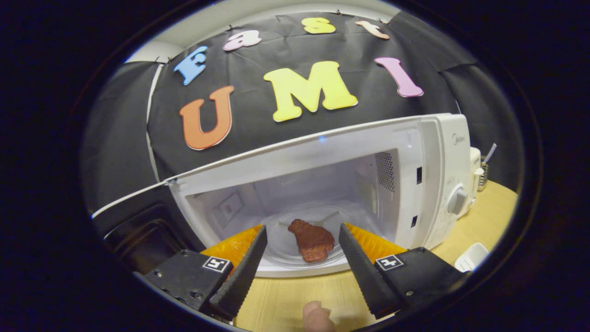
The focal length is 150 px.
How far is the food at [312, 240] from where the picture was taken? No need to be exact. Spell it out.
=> twenty-five centimetres
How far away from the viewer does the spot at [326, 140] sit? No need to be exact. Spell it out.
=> thirteen centimetres
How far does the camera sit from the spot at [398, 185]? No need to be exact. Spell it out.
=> fifteen centimetres
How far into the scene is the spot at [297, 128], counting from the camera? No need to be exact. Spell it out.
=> fifty-nine centimetres
